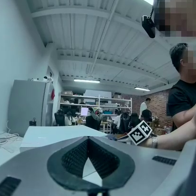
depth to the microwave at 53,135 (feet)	1.0
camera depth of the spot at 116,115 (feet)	11.2
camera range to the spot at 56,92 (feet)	9.1
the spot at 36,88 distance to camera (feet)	2.3
